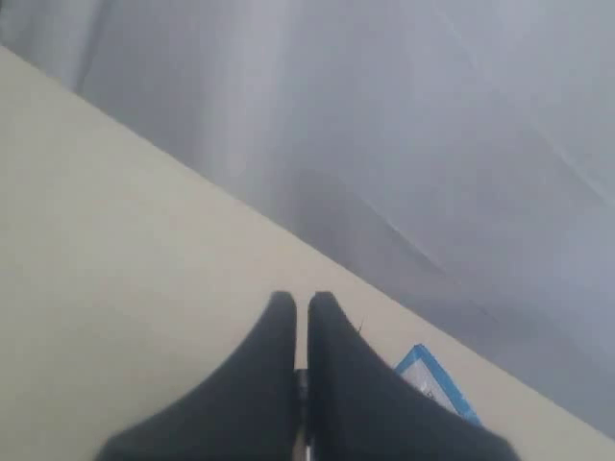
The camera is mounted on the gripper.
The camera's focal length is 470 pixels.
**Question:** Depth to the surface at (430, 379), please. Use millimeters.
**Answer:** approx. 288 millimeters

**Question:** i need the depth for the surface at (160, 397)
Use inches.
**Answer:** approx. 12.3 inches

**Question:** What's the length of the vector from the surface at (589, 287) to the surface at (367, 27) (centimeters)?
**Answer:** approx. 55.4 centimeters

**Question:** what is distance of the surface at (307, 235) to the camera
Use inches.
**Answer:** approx. 34.0 inches

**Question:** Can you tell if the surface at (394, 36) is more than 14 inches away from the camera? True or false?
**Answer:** true

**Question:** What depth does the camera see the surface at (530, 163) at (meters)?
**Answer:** approx. 0.708 meters

